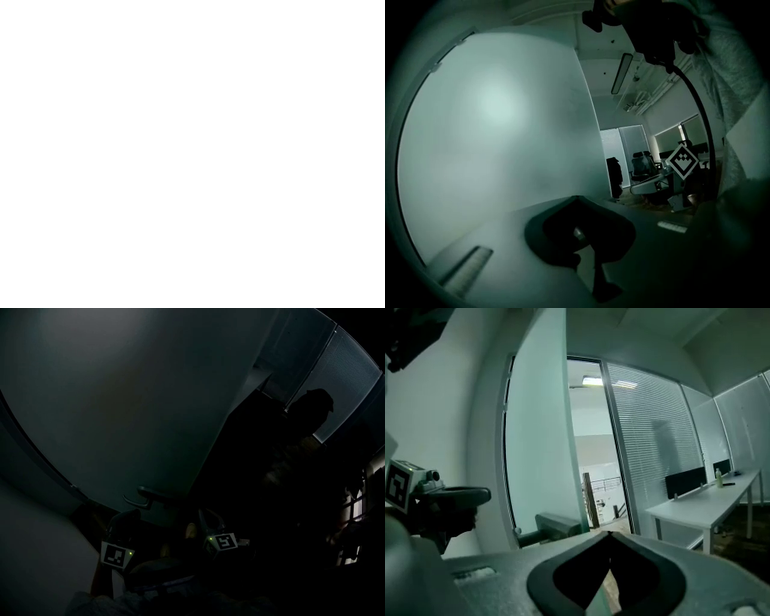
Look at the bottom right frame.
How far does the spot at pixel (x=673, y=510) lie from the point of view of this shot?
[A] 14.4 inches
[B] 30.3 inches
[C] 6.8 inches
B
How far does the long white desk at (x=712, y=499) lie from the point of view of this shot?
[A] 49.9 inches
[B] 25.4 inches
B
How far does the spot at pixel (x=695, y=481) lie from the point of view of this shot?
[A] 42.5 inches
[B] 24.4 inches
A
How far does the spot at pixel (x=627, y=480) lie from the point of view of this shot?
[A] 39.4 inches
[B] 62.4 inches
A
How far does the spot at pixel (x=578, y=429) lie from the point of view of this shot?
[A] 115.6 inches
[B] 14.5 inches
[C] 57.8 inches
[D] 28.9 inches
A
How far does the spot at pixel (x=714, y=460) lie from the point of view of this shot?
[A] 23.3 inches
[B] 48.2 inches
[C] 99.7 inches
B
